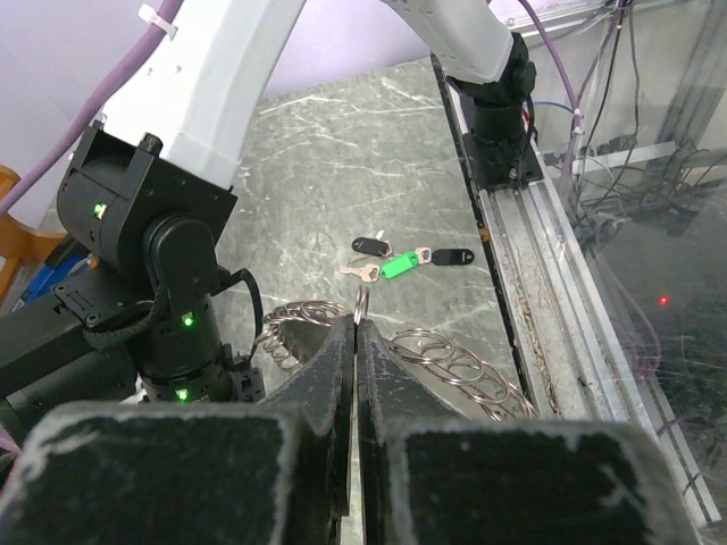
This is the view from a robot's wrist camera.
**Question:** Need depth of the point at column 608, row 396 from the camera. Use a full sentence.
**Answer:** The point at column 608, row 396 has a depth from the camera of 39.7 cm.

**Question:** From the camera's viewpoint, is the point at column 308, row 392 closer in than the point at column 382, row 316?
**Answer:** yes

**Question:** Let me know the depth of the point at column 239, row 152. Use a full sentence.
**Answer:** The point at column 239, row 152 is at a depth of 24.8 cm.

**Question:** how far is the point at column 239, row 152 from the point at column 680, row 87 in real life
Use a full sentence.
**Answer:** distance from the point at column 680, row 87 to the point at column 239, row 152 is roughly 81.4 cm

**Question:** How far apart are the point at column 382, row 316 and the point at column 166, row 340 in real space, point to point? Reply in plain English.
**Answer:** Straight-line distance, the point at column 382, row 316 to the point at column 166, row 340: 27.5 cm.

